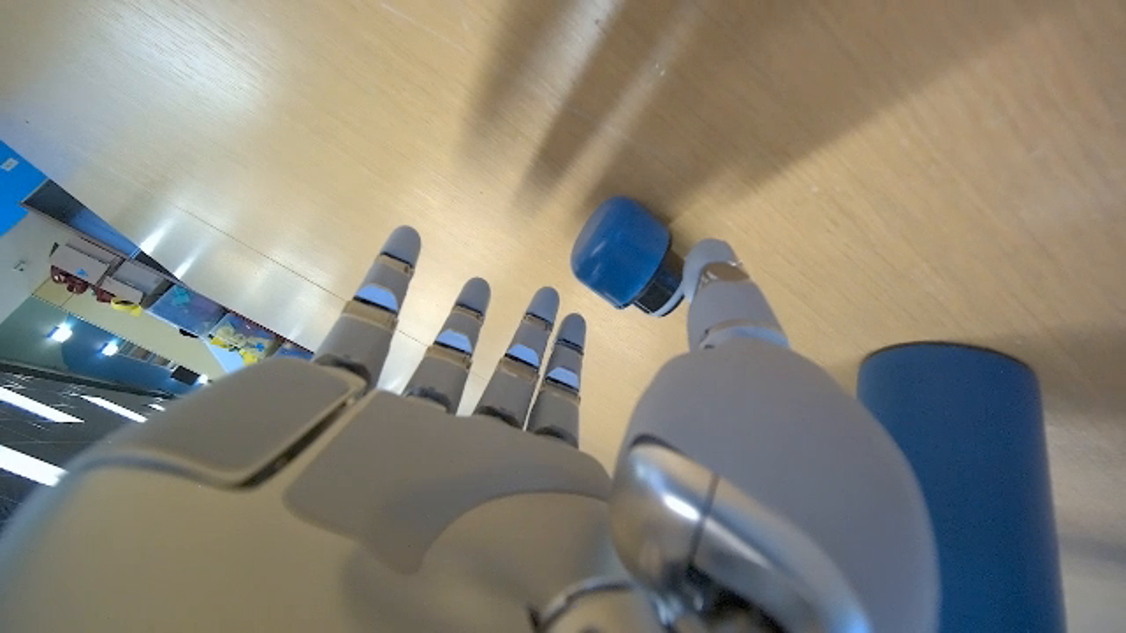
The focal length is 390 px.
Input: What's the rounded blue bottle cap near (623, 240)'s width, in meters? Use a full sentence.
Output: Measured across, the rounded blue bottle cap near (623, 240) comes to 0.039 m.
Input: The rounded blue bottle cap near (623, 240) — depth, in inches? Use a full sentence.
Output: The camera sees the rounded blue bottle cap near (623, 240) at a depth of 7.2 in.
